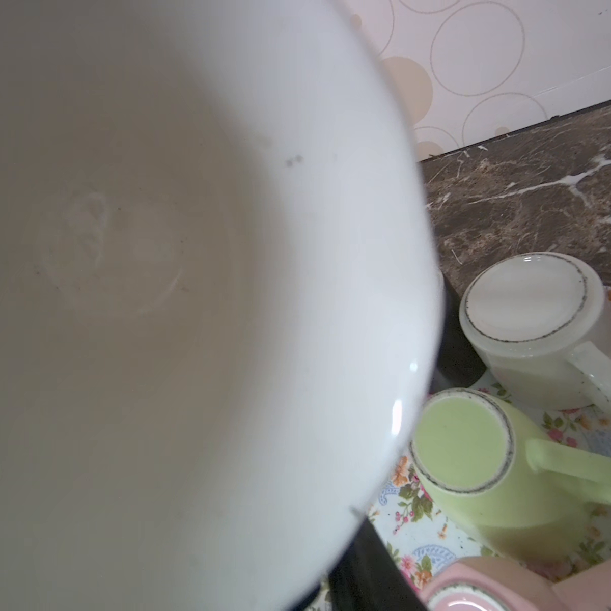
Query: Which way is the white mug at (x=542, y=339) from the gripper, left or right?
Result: Easy: right.
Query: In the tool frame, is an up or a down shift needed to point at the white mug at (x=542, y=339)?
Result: Move down.
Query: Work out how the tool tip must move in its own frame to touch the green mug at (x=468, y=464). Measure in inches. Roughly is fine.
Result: Shift 4 inches to the right, 3 inches down and 3 inches forward.
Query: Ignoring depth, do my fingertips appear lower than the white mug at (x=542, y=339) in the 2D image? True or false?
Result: True.
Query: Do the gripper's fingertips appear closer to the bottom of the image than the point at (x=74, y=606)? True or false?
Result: False.
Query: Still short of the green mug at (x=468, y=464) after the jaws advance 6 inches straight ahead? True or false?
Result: false
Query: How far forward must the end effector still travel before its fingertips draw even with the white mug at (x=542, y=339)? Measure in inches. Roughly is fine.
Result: Around 5 inches forward.
